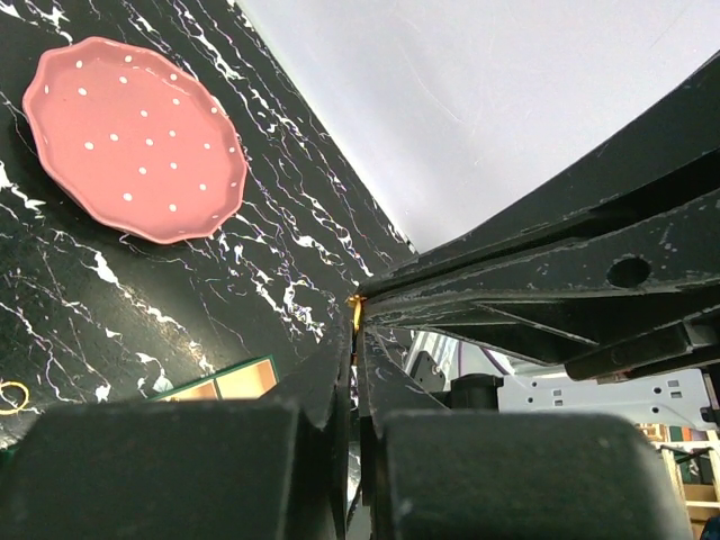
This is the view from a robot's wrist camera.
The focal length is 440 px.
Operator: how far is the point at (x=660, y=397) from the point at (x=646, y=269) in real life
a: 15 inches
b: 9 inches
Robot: a: 15 inches
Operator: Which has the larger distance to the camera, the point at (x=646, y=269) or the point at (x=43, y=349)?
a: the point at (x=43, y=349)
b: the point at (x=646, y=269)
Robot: a: the point at (x=43, y=349)
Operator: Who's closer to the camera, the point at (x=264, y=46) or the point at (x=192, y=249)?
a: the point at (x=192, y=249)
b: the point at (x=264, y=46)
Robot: a: the point at (x=192, y=249)
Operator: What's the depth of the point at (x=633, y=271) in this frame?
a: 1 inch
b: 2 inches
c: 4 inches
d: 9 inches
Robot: c: 4 inches
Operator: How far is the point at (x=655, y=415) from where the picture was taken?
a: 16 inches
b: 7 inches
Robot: a: 16 inches
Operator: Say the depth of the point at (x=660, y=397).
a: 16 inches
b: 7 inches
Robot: a: 16 inches
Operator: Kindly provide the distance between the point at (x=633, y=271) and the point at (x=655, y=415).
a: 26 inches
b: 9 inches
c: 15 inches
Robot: c: 15 inches
